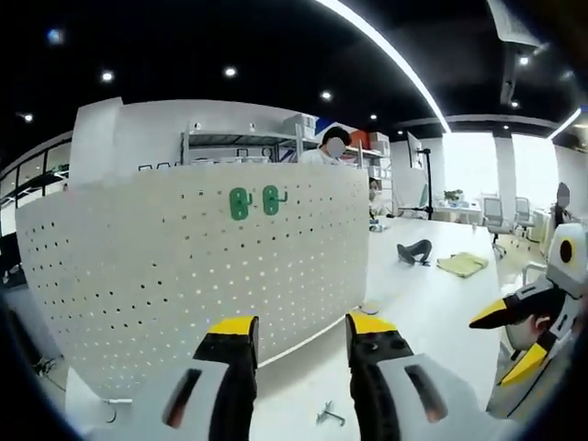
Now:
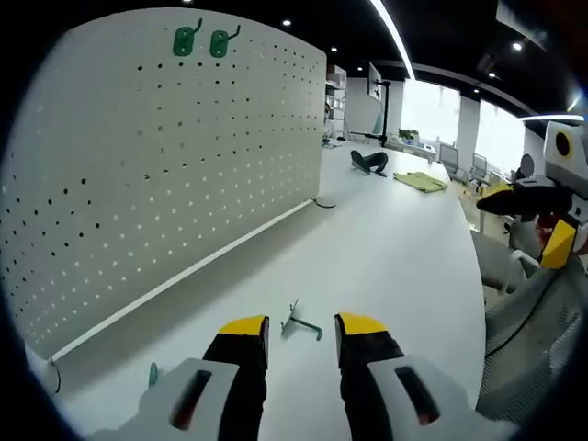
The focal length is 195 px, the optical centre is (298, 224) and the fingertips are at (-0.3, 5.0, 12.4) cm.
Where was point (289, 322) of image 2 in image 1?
[323, 414]
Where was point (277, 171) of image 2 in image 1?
[318, 290]
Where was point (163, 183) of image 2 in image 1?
[218, 310]
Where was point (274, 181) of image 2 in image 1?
[315, 298]
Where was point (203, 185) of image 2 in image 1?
[251, 310]
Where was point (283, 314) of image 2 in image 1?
[320, 408]
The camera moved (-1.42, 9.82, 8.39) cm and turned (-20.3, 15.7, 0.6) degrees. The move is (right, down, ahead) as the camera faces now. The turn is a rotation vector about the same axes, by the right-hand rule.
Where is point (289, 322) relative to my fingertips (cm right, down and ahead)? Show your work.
In image 1: (323, 414)
Lens distortion: too large to triangulate
Depth by eye ≈ 20.0 cm
Right of the camera ≈ -1.0 cm
Down from the camera ≈ 11.1 cm
Offset = (right, down, depth) - fingertips = (-1.0, 11.1, 20.0) - (-0.3, 5.0, 12.4) = (-0.7, 6.1, 7.6) cm
Is that point where the fingertips would close? no
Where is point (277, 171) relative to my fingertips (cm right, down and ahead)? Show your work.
In image 1: (318, 290)
Lens distortion: too large to triangulate
Depth by eye ≈ 33.9 cm
Right of the camera ≈ -3.9 cm
Down from the camera ≈ -9.6 cm
Offset = (right, down, depth) - fingertips = (-3.9, -9.6, 33.9) - (-0.3, 5.0, 12.4) = (-3.6, -14.6, 21.5) cm
Is that point where the fingertips would close? no
